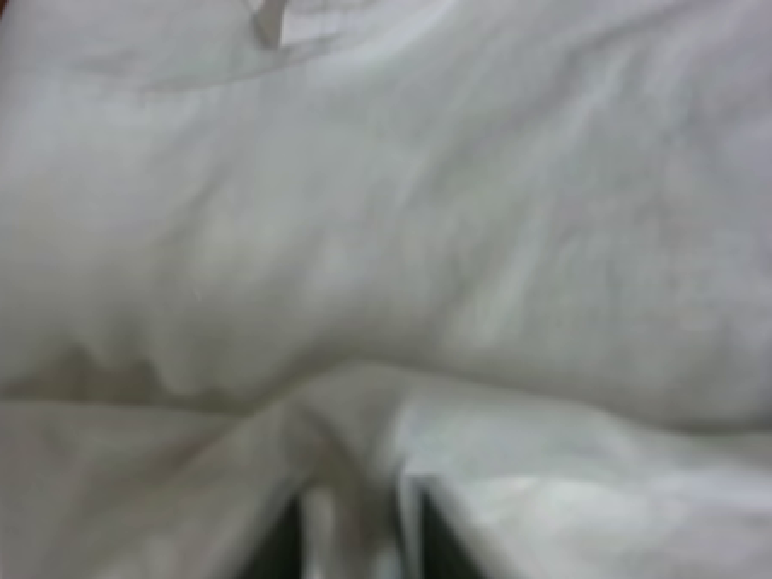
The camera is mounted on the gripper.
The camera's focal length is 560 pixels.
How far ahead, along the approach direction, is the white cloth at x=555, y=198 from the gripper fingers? 125 mm
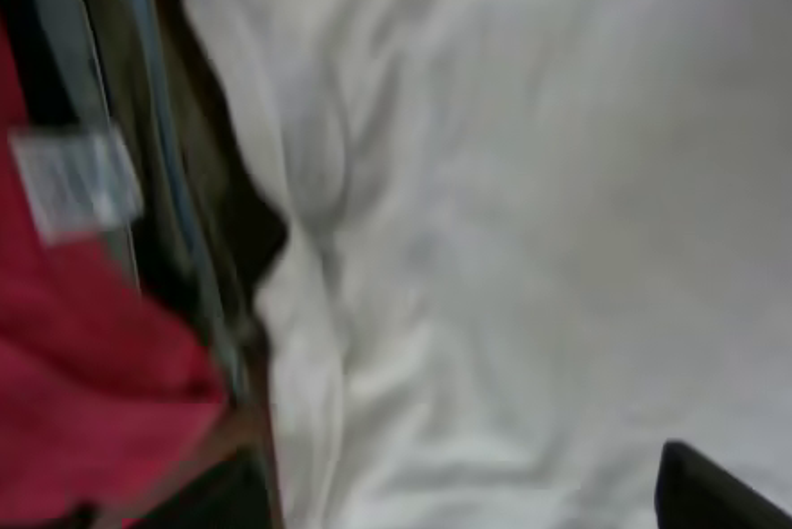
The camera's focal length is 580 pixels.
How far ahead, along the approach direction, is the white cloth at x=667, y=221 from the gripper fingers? 212 mm
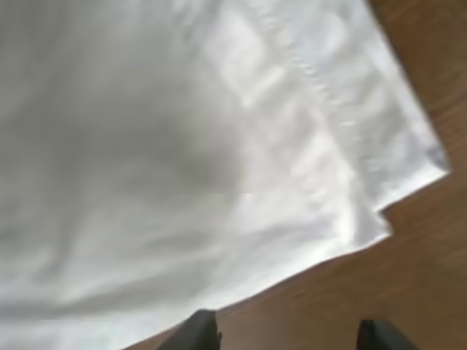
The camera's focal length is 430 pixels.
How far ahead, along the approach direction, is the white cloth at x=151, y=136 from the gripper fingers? 80 mm
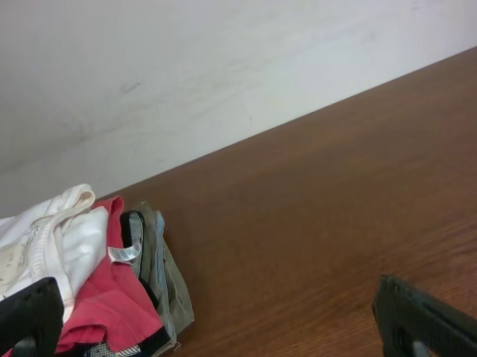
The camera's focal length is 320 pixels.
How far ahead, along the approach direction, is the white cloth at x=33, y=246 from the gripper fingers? 155 mm
